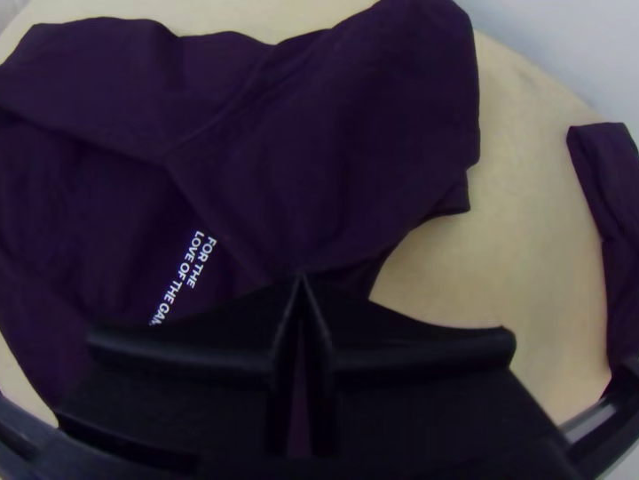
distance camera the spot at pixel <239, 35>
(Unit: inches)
8.3 inches.
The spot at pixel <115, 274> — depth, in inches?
7.0 inches.
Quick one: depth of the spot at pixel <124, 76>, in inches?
7.4 inches.
